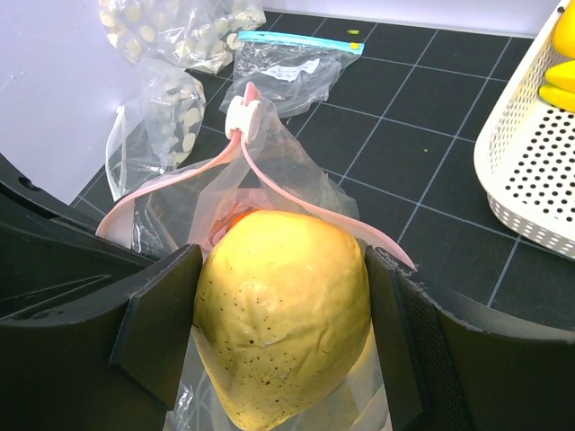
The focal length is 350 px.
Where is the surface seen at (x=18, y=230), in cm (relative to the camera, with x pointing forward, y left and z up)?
(12.2, 9.5, -0.5)

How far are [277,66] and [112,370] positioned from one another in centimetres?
59.3

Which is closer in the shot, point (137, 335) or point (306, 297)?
point (137, 335)

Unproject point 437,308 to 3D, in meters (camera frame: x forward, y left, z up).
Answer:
(0.081, -0.035, -0.022)

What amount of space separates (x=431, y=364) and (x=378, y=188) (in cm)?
38.1

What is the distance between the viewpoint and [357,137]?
0.496 metres

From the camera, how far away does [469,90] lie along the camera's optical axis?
0.476 m

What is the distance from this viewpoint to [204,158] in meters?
0.569

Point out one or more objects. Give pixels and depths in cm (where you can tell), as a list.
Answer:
- speckled yellow pear (283, 314): 11.2 cm
- bag (296, 180)

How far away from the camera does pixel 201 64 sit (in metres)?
0.624

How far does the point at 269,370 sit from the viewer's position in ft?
0.370

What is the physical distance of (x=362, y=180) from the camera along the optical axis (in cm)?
46.0

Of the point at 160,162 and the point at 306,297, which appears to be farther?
the point at 160,162

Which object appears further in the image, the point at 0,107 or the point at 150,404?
the point at 0,107

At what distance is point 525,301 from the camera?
34.0cm

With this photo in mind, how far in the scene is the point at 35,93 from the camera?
0.570 m

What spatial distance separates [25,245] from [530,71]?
460 millimetres

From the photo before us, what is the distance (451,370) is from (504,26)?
60.1 cm
